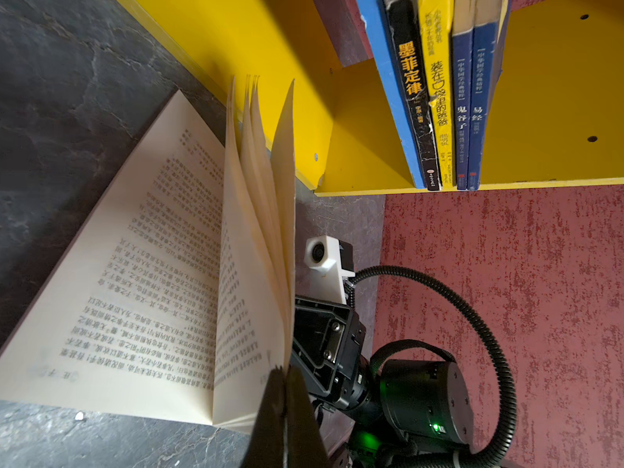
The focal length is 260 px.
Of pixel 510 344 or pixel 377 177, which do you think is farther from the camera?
pixel 510 344

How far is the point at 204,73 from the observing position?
198 millimetres

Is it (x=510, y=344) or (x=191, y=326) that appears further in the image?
(x=510, y=344)

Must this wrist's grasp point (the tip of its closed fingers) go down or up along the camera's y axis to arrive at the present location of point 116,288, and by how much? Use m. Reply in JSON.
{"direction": "up", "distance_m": 0.018}

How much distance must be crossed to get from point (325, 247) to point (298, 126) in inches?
5.60

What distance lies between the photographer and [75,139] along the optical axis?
0.440 feet

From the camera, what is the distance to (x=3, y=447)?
11.3 cm

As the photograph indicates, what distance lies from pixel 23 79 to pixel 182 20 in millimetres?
107

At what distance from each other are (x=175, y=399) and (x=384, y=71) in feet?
0.853

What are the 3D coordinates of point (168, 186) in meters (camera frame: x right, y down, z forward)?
(-0.107, -0.033, 0.184)

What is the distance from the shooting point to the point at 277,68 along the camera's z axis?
27.5cm

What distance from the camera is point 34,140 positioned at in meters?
0.119

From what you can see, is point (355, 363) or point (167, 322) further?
point (355, 363)

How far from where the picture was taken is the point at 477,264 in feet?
2.201

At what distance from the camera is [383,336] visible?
28.86 inches

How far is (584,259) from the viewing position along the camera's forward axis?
592 millimetres

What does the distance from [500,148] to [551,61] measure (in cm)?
9.6

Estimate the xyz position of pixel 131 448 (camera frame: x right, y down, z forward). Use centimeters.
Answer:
(-12.3, 13.6, 16.7)

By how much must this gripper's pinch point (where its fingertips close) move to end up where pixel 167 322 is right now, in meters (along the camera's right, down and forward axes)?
(-0.096, 0.011, 0.090)

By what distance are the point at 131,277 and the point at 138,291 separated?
0.011 m

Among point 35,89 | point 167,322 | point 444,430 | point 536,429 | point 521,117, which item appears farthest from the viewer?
point 536,429

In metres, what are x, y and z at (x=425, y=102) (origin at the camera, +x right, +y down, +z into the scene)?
(0.075, -0.083, 0.187)

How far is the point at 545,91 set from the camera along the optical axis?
0.285 metres

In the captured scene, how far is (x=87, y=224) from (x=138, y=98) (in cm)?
8.4

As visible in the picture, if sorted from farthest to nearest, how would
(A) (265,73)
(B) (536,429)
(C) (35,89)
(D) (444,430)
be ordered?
(B) (536,429)
(A) (265,73)
(D) (444,430)
(C) (35,89)

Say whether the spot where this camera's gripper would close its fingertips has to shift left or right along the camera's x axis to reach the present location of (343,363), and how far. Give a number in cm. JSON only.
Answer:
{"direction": "right", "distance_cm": 3.3}

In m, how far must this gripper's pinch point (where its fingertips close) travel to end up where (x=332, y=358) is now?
0.109
